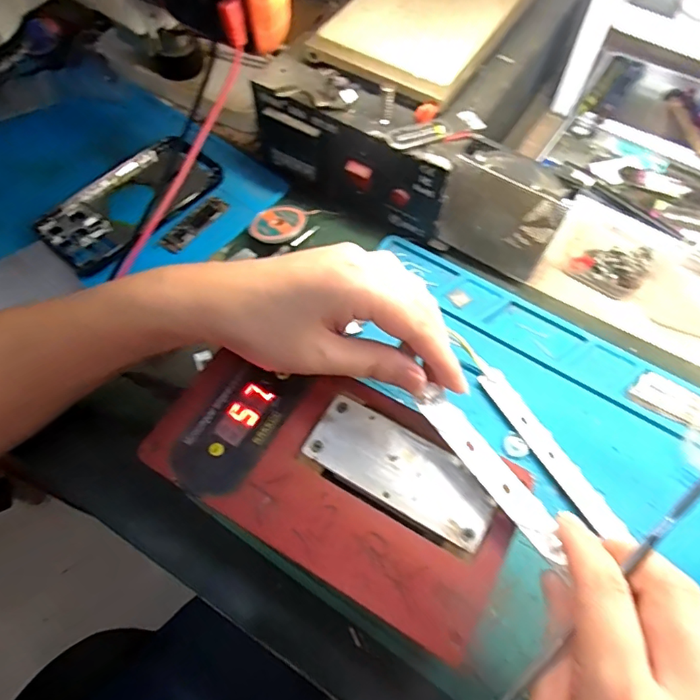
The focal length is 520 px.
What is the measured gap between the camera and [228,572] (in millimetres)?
320

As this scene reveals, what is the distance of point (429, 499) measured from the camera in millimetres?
263

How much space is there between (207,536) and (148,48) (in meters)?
0.372

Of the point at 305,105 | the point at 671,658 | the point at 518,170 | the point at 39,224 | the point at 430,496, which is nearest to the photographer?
the point at 671,658

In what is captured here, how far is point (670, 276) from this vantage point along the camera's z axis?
0.394m

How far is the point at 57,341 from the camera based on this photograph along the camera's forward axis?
10.32 inches

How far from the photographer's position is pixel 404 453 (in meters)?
0.275

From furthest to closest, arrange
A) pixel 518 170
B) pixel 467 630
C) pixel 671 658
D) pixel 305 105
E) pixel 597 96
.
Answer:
1. pixel 597 96
2. pixel 305 105
3. pixel 518 170
4. pixel 467 630
5. pixel 671 658

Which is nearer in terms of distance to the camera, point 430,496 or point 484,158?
point 430,496

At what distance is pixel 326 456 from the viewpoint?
0.275m

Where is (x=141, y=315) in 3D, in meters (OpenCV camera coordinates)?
(-0.103, -0.017, 0.257)

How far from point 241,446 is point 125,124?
0.358 m

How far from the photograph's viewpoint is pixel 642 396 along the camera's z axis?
350 mm

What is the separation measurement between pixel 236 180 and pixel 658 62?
0.439 m

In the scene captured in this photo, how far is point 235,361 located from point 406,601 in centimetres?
15.7

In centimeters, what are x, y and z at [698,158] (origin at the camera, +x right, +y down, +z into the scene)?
(29.5, -16.2, 43.9)

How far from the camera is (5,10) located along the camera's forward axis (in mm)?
299

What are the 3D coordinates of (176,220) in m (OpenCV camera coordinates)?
(-0.139, -0.104, 0.417)

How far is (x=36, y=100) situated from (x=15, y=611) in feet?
2.972

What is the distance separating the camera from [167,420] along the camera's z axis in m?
0.284

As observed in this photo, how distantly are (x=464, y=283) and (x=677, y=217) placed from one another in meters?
0.192

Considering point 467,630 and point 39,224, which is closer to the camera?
point 467,630

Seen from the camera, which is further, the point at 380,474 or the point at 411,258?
the point at 411,258
